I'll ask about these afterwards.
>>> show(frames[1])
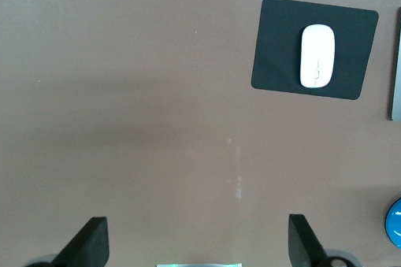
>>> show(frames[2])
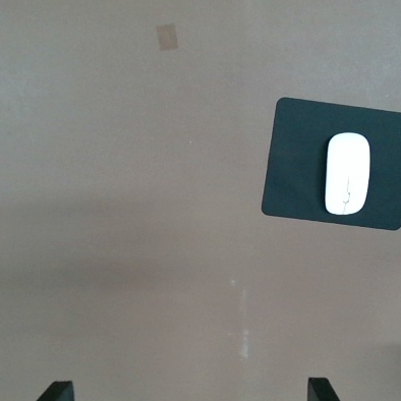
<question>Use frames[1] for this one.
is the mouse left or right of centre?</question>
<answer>Right.</answer>
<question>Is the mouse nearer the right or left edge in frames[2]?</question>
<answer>Right.</answer>
